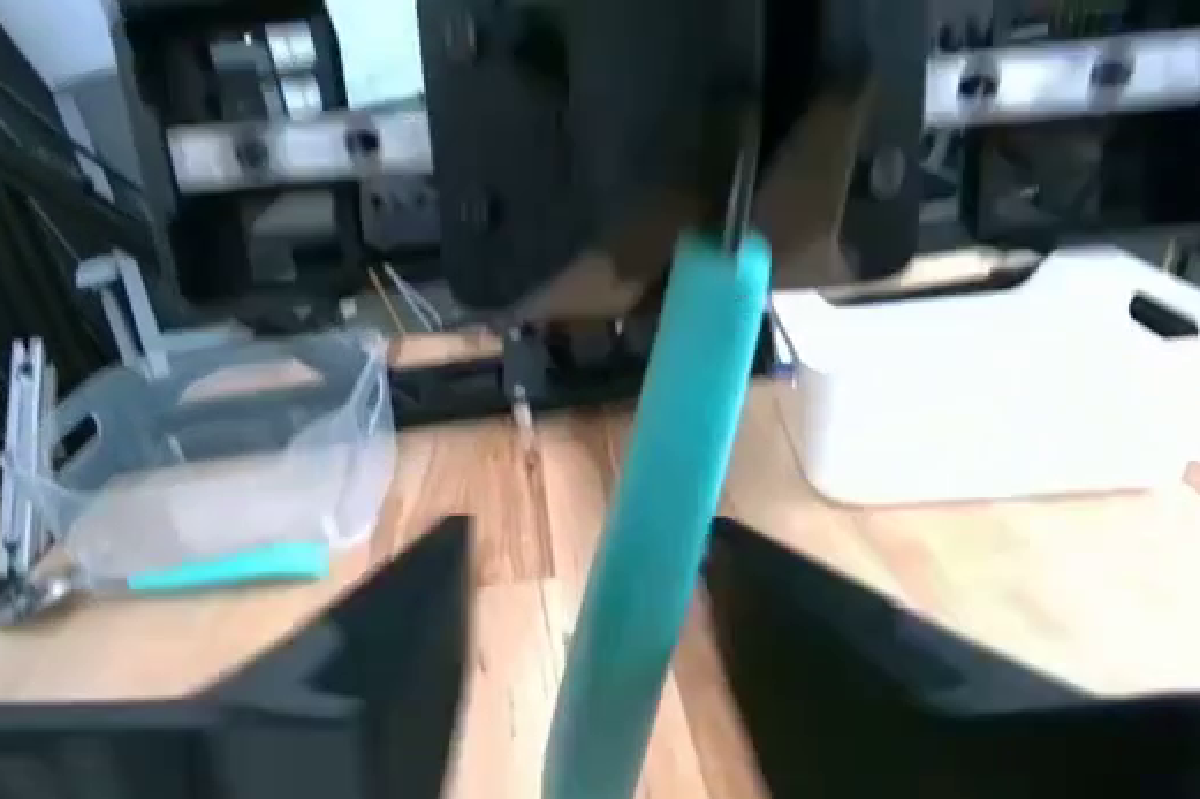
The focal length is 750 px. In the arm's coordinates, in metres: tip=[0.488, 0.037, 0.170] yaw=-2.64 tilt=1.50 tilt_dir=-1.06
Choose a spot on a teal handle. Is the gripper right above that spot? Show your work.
Teal handle: at (664, 482)
Spot straight below the gripper: (600, 539)
Offset right in the picture ≈ 0.007 m
Offset up in the picture ≈ -0.027 m (measured in the arm's xy plane; from this camera angle, the point appears above the landing spot)
Picture right, in the arm's axes = (cos(yaw), sin(yaw)) = (cos(-2.64), sin(-2.64)) = (-0.877, -0.481)
Picture up, in the arm's axes = (-sin(yaw), cos(yaw)) = (0.481, -0.877)
Move = offset right × picture right + offset up × picture up = 0.007 × (-0.877, -0.481) + (-0.027) × (0.481, -0.877) = (-0.019, 0.020) m
New position = tip + move = (0.488, 0.037) + (-0.019, 0.020) = (0.469, 0.057) m
Distance to move = √((-0.019)² + 0.020²) = 0.028 m
Lined up (within 0.02 m)? 0.028 ≥ 0.02, so no
